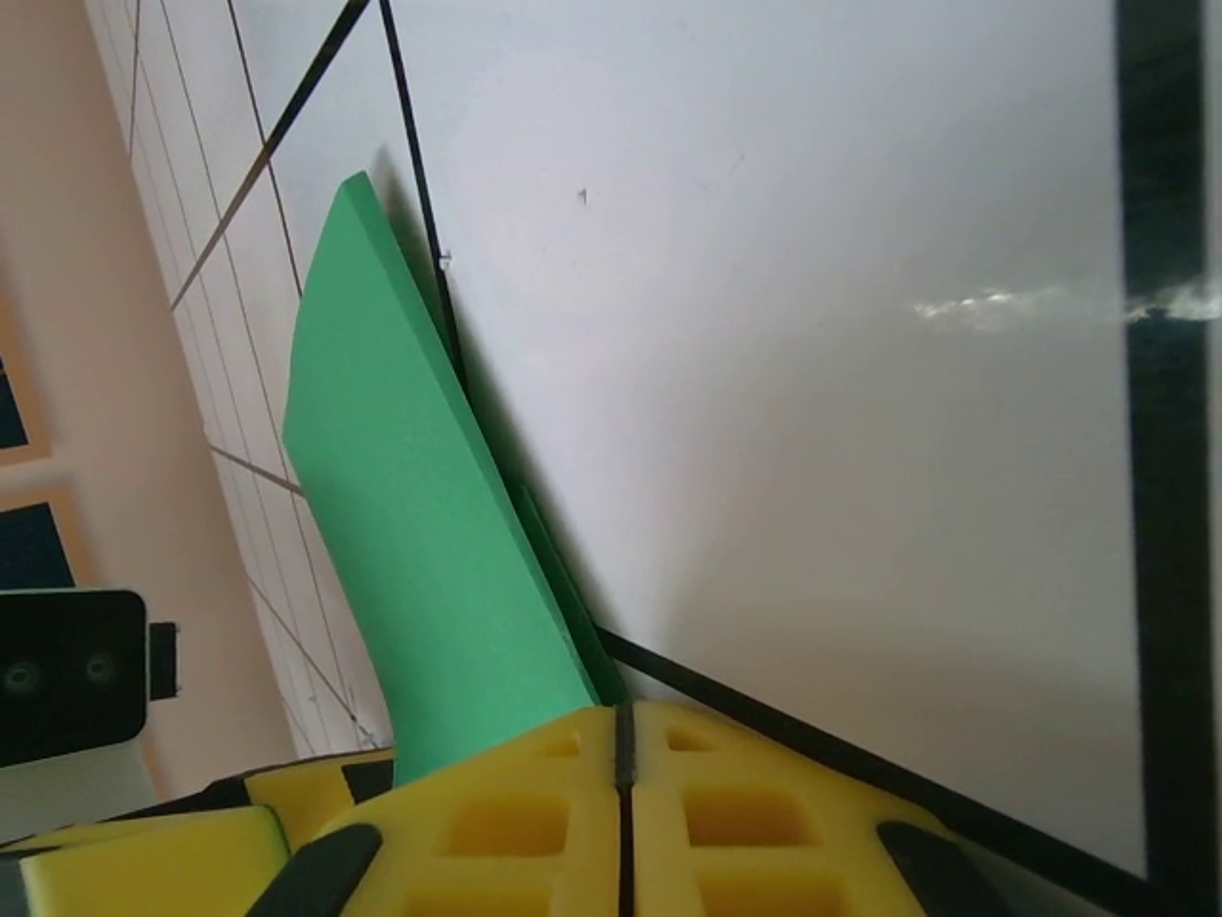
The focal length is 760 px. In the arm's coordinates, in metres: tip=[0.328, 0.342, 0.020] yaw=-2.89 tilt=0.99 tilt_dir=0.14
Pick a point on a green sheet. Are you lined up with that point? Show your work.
Green sheet: at (472, 654)
Where the gripper would land, going straight down: (671, 723)
Gap right in the picture ≈ -0.048 m
Gap up in the picture ≈ -0.014 m (measured in the arm's xy plane; from this camera angle, the point appears above the landing spot)
Picture right, in the arm's axes = (cos(yaw), sin(yaw)) = (cos(-2.89), sin(-2.89)) = (-0.969, -0.249)
Picture up, in the arm's axes = (-sin(yaw), cos(yaw)) = (0.249, -0.969)
Move = gap right · picture right + gap up · picture up = -0.048 · (-0.969, -0.249) + (-0.014) · (0.249, -0.969) = (0.043, 0.026) m
Goal = tip + move = (0.328, 0.342) + (0.043, 0.026) = (0.371, 0.368) m
Distance to move = √(0.043² + 0.026²) = 0.050 m
Lined up (within 0.02 m)? 0.050 ≥ 0.02, so no
